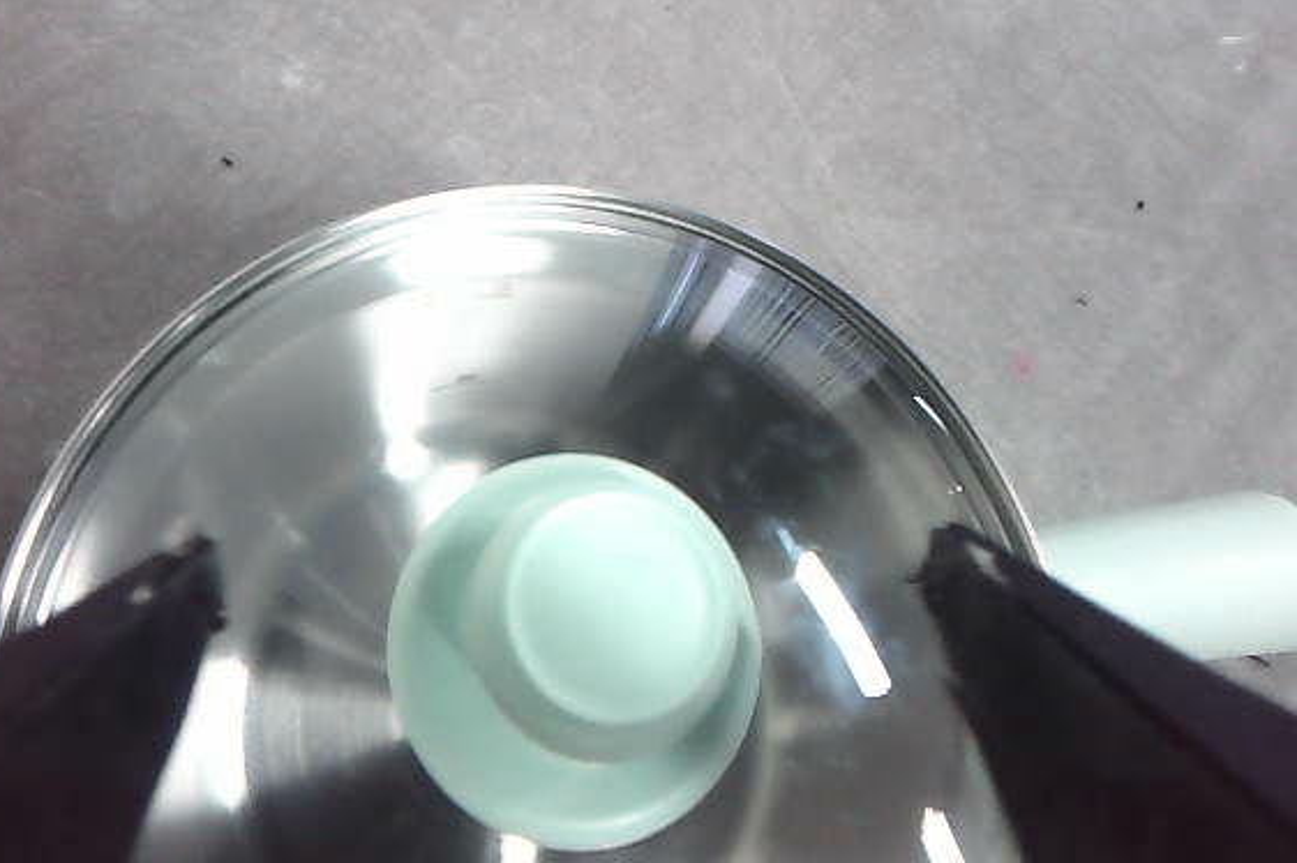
1. Find the depth of the mint-green knob at (575,631).
1: 1.2 in
2: 2.4 in
3: 4.7 in
3: 4.7 in
2. Edge to edge, how wide is the mint-green knob at (575,631)?
1: 1.3 in
2: 0.9 in
3: 1.9 in
4: 0.7 in
3: 1.9 in
